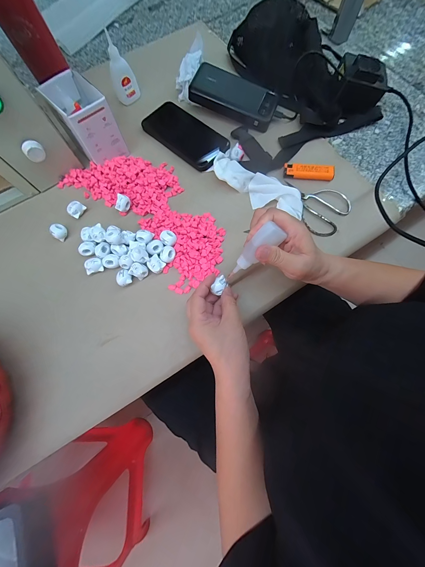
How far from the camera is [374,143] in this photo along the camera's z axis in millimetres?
410

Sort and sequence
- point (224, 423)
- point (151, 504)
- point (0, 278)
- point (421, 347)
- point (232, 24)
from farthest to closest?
point (151, 504) → point (232, 24) → point (0, 278) → point (421, 347) → point (224, 423)

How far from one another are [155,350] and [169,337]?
0.03 m

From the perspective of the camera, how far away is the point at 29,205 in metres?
0.39

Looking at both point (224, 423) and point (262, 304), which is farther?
point (262, 304)

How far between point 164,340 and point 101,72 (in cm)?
59.3

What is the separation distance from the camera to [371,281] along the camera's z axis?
1.014 ft

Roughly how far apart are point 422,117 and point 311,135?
0.22 m

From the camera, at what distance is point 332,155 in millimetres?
402

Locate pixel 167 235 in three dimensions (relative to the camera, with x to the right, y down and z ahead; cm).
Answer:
(-6.8, -7.2, 34.1)

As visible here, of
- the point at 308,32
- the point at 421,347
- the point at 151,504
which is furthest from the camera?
the point at 151,504

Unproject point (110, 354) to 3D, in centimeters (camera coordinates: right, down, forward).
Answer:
(-14.2, 9.9, 31.7)

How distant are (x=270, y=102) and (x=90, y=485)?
1.03 metres

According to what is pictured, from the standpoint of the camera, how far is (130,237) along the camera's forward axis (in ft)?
1.13

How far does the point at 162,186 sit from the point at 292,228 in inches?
9.58

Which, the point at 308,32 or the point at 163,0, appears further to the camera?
the point at 163,0

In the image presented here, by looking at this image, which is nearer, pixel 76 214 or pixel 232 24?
pixel 76 214

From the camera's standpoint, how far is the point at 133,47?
20.09 inches

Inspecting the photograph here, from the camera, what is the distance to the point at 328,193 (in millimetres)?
374

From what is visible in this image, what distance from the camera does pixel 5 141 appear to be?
0.32 metres

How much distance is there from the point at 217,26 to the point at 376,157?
1.575 feet

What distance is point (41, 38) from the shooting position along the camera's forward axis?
0.36m

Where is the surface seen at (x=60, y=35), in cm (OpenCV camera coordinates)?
(-36.6, -59.8, 54.6)
